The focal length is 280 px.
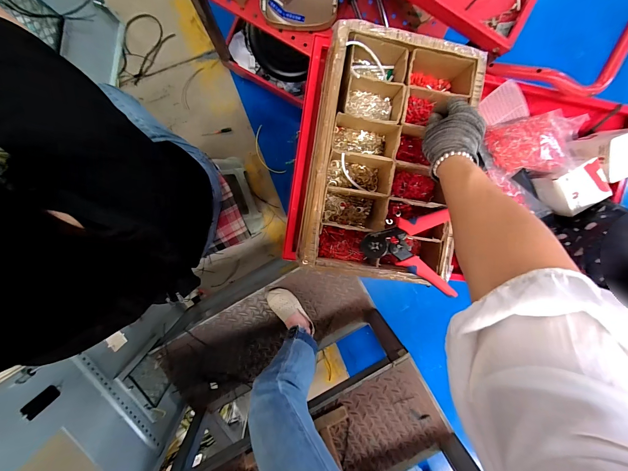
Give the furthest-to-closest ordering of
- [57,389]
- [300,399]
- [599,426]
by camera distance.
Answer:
[57,389] → [300,399] → [599,426]

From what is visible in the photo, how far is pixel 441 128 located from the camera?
378mm

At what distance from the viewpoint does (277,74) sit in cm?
109.2

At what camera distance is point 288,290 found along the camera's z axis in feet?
3.230

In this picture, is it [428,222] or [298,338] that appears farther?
[298,338]

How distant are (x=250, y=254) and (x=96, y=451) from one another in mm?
876

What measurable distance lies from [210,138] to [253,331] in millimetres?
905

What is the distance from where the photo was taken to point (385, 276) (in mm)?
460

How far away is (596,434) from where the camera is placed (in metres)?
0.131

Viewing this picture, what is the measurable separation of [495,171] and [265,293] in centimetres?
76.3

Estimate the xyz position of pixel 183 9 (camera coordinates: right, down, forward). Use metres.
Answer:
(-0.569, -0.985, 1.200)

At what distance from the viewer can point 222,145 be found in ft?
4.361

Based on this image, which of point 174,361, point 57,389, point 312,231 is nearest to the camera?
point 312,231

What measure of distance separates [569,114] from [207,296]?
4.753ft

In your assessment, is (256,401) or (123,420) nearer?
(256,401)

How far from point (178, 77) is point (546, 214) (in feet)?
4.913

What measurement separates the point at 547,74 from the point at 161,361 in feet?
4.192

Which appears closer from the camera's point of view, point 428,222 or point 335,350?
point 428,222

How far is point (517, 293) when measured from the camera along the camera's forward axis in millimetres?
184

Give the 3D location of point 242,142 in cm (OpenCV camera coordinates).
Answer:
(-34.8, -45.2, 134.3)

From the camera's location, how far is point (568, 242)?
0.512 meters

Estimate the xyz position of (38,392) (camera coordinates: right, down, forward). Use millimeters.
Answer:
(-644, 367, 646)

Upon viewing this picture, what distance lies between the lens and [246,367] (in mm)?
1003
